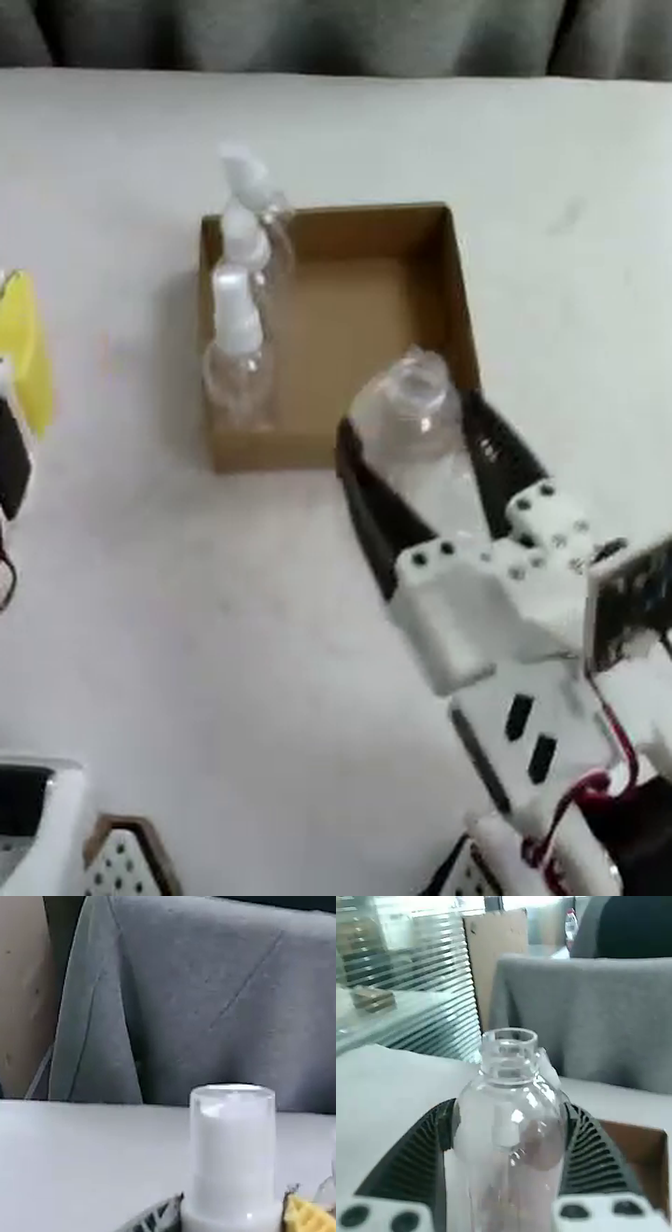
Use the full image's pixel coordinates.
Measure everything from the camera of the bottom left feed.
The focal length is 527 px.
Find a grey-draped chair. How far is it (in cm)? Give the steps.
Pixel: (333, 993)
Endpoints: (302, 1112), (319, 912)
Span in the image = sqrt((319 - 302)^2 + (1112 - 912)^2) = 201 px
Physical span: about 21.3 cm
Distance from the camera = focal length * physical span / span in the image = 527 * 21.3 / 201 = 55.8 cm
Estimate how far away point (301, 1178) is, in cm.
48.1
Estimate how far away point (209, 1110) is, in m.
0.117
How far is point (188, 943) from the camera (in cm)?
52.0
